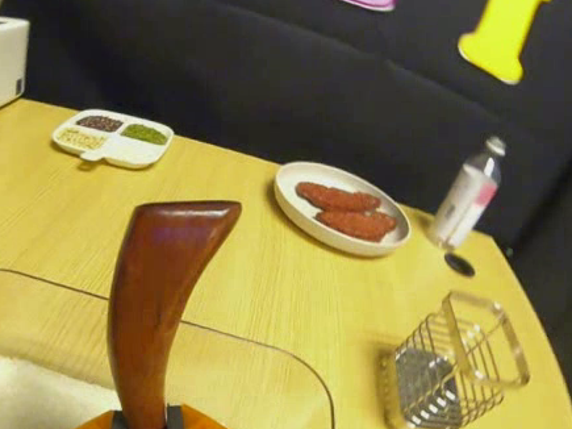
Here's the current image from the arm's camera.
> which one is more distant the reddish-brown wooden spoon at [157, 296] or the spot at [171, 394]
the spot at [171, 394]
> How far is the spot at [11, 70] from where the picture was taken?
20.1 inches
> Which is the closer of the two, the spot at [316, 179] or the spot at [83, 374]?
the spot at [83, 374]
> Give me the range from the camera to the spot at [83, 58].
25.5 inches
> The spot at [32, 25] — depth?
23.4 inches
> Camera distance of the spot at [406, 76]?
28.7 inches
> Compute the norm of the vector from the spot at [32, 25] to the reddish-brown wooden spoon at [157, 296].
30.2 inches
